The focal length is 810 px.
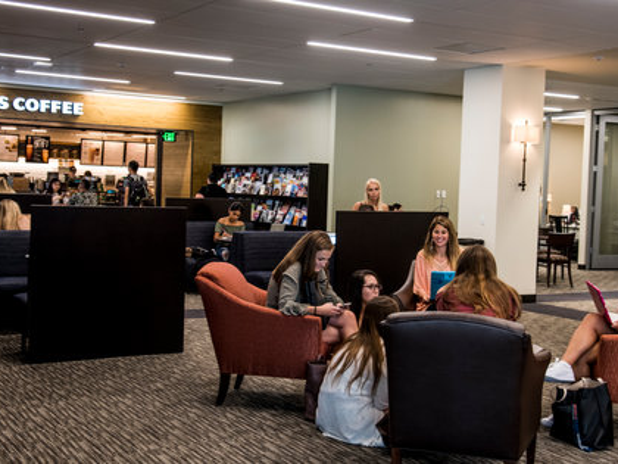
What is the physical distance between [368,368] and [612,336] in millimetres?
1528

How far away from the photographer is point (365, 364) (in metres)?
4.72

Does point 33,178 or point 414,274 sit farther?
point 33,178

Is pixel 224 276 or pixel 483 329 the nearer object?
pixel 483 329

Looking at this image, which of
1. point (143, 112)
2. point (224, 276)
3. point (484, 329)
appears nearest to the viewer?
point (484, 329)

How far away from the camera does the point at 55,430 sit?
4892 millimetres

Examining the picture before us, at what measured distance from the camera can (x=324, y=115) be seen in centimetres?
1448

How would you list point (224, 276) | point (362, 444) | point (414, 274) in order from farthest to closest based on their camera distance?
1. point (414, 274)
2. point (224, 276)
3. point (362, 444)

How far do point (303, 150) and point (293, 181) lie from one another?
63 centimetres

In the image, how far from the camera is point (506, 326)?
151 inches

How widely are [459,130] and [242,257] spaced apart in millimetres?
7344

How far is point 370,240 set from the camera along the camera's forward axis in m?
8.54

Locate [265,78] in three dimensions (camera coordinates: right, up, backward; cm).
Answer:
(-73, 259, -1368)

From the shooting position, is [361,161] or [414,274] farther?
[361,161]

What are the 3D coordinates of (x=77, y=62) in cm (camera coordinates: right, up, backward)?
(-359, 262, -1257)

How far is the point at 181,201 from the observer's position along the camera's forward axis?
39.5ft

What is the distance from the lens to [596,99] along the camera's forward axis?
14981 mm

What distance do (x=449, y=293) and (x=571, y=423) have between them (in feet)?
3.52

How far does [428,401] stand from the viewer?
3.98 meters

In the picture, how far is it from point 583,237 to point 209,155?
8323 mm

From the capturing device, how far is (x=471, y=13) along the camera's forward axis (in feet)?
25.4

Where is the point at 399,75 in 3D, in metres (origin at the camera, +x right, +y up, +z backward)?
(1.39, 2.40, -12.47)

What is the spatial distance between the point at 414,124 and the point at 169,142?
6284mm
